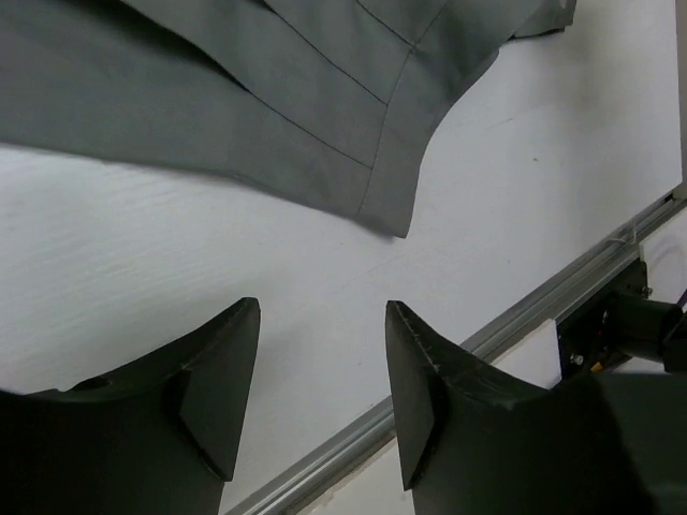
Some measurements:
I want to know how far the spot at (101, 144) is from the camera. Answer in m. around 0.186 metres
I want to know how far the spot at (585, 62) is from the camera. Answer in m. around 0.399 metres
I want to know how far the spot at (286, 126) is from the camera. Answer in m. around 0.233 metres
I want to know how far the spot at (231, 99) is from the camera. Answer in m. around 0.214 metres
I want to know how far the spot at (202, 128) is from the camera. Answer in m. around 0.208 metres
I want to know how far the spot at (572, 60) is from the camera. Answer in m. around 0.386 metres
